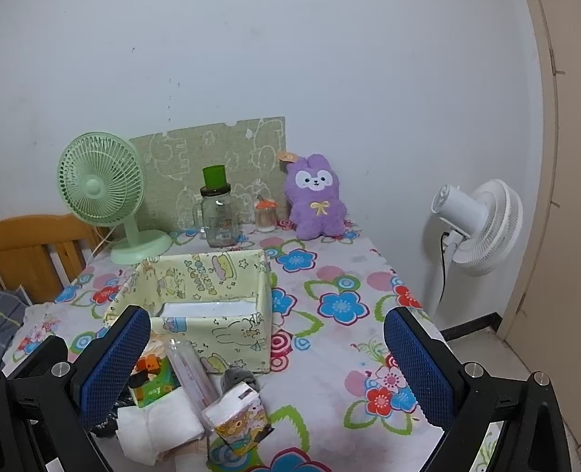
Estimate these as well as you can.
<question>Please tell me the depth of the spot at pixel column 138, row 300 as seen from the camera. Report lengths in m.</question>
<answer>About 0.355 m.</answer>
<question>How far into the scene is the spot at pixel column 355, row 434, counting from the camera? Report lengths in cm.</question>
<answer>About 23.3 cm.</answer>
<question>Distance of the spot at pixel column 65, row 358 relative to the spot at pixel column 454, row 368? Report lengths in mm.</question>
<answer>About 177 mm.</answer>
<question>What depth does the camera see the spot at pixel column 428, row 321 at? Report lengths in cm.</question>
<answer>About 37.7 cm.</answer>
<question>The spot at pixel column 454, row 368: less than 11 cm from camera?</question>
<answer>Yes.</answer>
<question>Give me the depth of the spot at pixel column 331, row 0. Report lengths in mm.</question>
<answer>About 559 mm.</answer>
